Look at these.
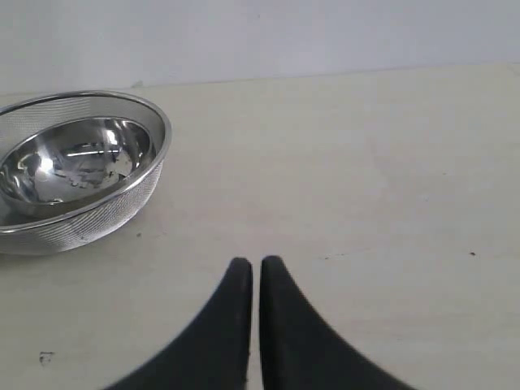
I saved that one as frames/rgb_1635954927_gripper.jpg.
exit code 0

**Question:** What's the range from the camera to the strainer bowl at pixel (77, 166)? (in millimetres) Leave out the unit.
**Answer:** 434

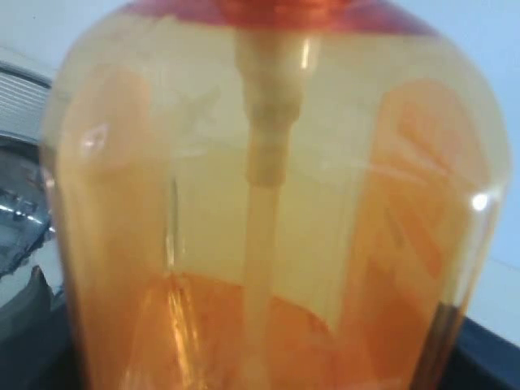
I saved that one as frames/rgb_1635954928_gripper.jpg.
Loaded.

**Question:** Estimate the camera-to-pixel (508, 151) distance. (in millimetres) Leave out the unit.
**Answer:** 386

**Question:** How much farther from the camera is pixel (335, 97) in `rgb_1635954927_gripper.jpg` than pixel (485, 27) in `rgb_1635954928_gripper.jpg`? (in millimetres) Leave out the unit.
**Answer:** 248

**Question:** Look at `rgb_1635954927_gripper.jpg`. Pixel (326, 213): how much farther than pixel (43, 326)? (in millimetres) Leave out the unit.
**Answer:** 73

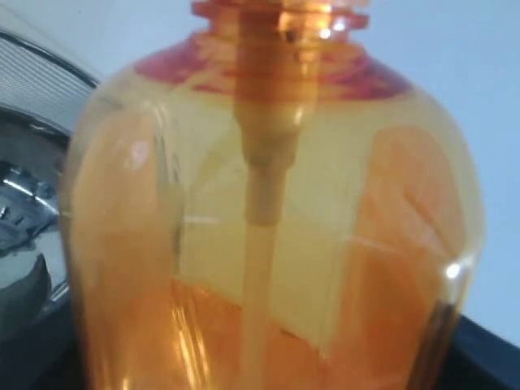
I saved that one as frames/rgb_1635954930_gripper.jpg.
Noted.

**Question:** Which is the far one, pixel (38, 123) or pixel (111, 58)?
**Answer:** pixel (111, 58)

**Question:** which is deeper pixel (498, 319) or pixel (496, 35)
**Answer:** pixel (498, 319)

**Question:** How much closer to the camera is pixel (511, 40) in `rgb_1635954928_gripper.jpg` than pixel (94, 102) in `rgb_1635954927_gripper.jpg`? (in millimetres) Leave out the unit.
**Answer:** 140

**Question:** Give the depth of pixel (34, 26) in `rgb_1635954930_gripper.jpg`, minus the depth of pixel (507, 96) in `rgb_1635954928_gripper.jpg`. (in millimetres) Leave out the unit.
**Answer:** 81

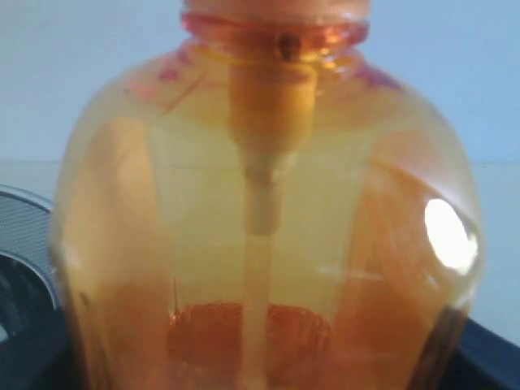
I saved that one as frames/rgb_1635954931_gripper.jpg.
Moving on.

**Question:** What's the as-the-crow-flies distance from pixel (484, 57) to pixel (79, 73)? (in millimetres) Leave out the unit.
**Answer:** 437

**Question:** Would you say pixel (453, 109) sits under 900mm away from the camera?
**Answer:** Yep.

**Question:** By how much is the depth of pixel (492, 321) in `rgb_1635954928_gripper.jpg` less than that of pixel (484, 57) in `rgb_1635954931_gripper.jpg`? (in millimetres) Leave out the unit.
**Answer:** 79

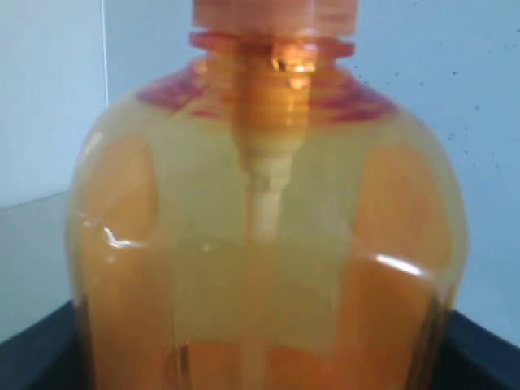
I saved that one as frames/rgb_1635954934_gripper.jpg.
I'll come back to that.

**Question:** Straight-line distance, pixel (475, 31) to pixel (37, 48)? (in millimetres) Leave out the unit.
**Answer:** 631

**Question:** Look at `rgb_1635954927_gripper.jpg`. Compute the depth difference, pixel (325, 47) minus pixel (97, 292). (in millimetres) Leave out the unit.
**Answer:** 277

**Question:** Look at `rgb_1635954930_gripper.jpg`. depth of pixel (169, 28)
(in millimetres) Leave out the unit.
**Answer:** 428

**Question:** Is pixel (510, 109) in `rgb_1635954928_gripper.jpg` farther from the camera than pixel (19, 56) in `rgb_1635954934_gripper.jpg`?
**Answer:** Nope.

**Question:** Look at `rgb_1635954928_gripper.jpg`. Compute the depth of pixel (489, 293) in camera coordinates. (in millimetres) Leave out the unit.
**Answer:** 415

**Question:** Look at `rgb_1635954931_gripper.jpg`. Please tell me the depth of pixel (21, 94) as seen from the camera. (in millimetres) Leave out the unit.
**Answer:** 413

